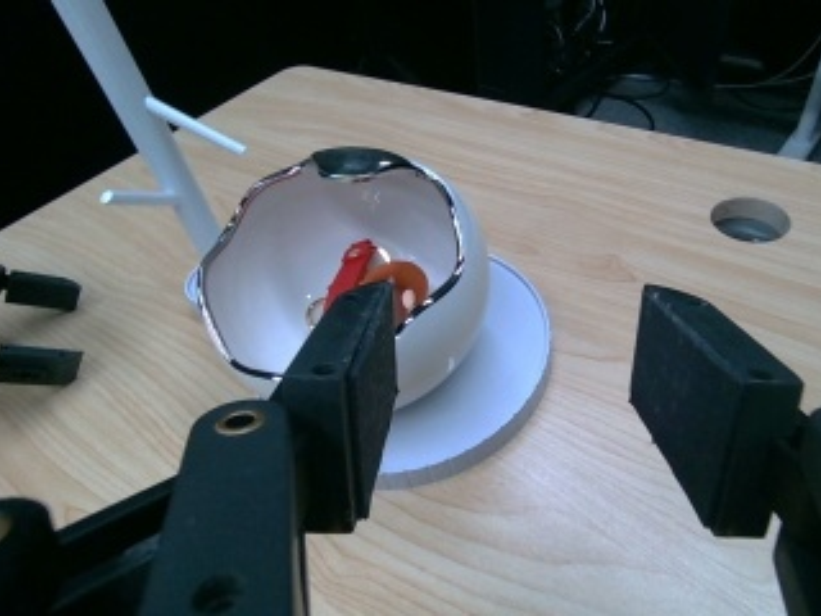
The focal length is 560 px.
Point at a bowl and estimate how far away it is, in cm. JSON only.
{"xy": [352, 219], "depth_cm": 32.2}
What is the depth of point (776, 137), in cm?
155.6
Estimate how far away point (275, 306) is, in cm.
30.5
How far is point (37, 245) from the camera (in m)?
0.463
